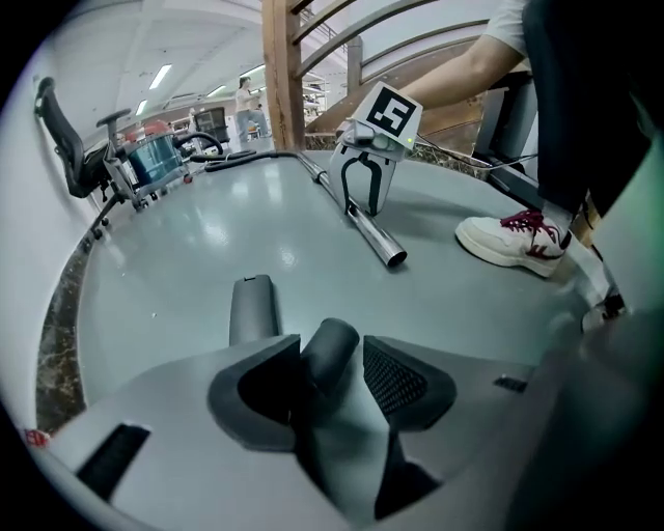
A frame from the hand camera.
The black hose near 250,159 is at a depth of 0.801 m.
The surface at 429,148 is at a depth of 0.663 m.
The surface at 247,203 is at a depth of 0.374 m.
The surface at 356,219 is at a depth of 0.268 m.
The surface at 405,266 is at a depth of 0.218 m.
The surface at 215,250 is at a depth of 0.248 m.
